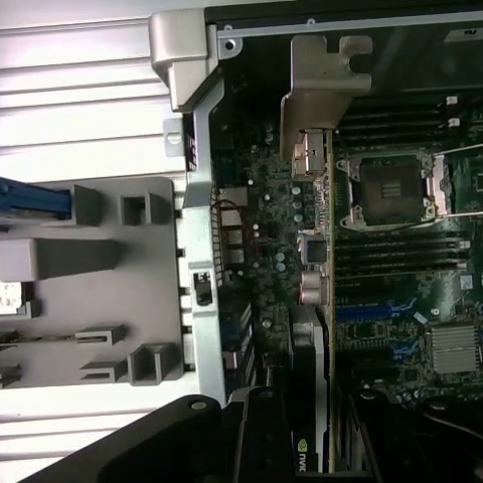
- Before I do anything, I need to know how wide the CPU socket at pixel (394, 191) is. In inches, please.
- Probably around 3.4 in.
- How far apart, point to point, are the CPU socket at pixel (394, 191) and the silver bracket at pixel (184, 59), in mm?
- About 228 mm, straight-line.
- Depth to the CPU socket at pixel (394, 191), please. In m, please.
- It's 0.383 m away.
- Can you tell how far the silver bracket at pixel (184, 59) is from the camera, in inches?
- That's 9.3 in.
